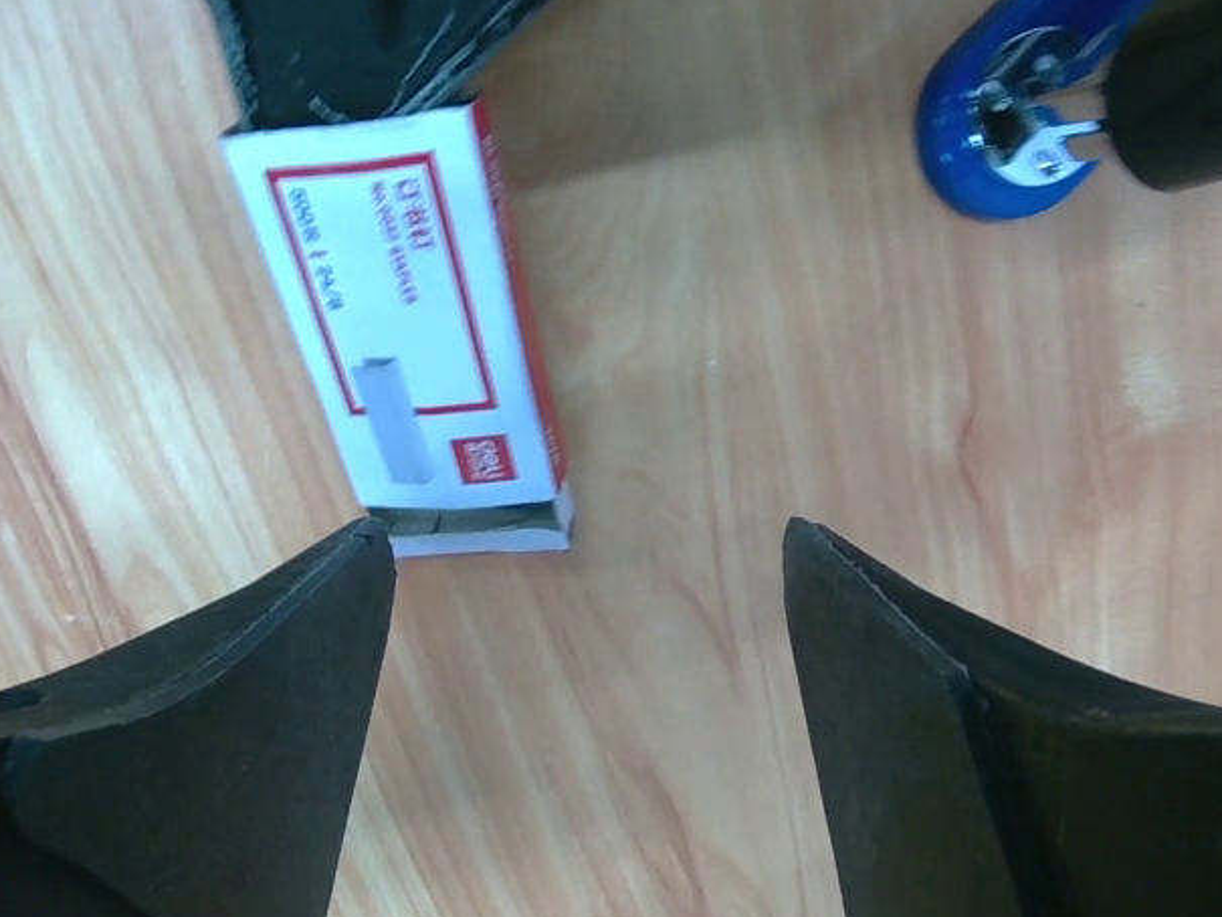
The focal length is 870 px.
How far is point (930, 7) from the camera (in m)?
0.165
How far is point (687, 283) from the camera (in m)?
0.172
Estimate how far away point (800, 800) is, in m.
0.207
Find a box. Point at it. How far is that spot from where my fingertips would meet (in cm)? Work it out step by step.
Where the fingertips would meet: pixel (554, 544), depth: about 14.9 cm
Box: pixel (374, 200), depth: about 12.1 cm
Ahead = object depth - fingertip depth = 12.1 - 14.9 = -2.8 cm
Right of the fingertips: about -2.4 cm
Down from the fingertips: about -5.1 cm
Distance = sqrt(ahead^2 + right^2 + down^2) = sqrt((-2.8)^2 + (-2.4)^2 + (-5.1)^2) = 6.3 cm
